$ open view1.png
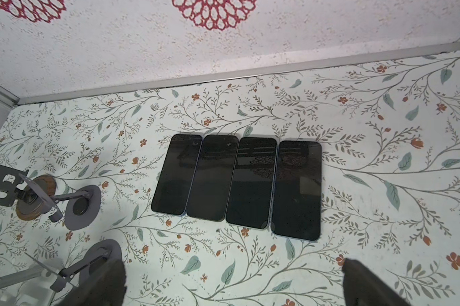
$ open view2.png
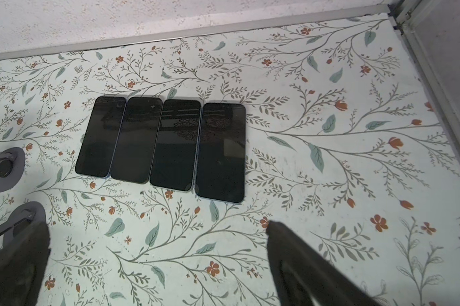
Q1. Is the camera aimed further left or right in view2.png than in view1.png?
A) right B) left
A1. A) right

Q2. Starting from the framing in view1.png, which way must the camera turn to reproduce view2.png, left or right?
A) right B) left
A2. A) right

